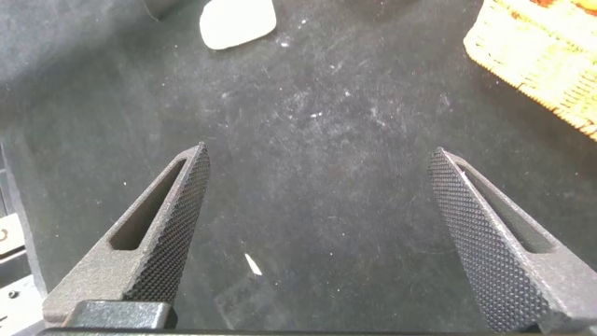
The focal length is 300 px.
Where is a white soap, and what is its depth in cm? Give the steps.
Location: (237, 21)
Endpoints: (200, 25), (275, 25)
Apparent span = 275 − 200 = 75 px
Physical span ≈ 9.0 cm
Distance = focal length × physical span ÷ apparent span = 300 × 9.0 ÷ 75 = 36.0 cm
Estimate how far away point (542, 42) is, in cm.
21.8
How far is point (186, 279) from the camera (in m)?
0.267
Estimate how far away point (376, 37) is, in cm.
31.1
